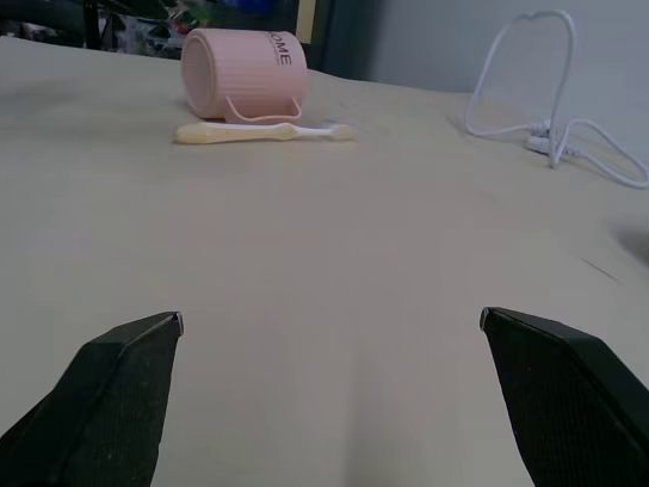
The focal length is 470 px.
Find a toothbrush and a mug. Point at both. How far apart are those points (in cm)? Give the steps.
Toothbrush: pixel (195, 134), depth ≈ 36.7 cm
Mug: pixel (245, 76), depth ≈ 41.2 cm
Difference in the image plane ≈ 7.3 cm
Depth difference = 41.2 - 36.7 = 4.5 cm
Total distance = sqrt(difference in the image plane^2 + depth difference^2) = sqrt(7.3^2 + 4.5^2) = 8.6 cm
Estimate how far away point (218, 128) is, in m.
0.376
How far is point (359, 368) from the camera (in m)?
0.188
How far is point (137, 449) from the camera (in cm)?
7.4
